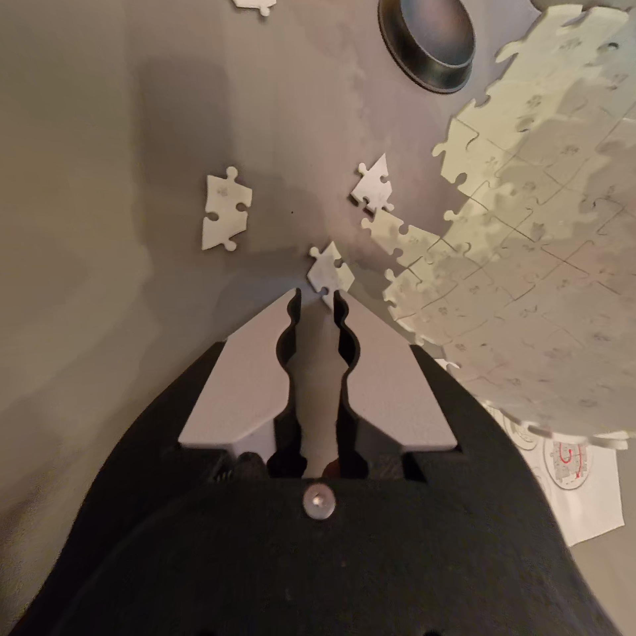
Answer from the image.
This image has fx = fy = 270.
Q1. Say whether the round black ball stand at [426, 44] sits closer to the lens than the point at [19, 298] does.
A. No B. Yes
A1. A. No

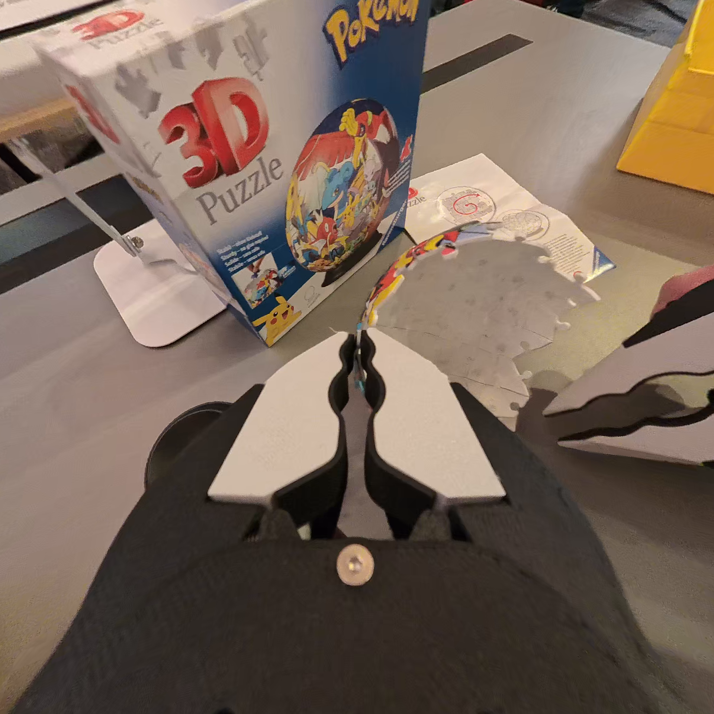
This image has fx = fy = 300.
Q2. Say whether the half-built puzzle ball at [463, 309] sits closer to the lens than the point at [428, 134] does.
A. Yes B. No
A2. A. Yes

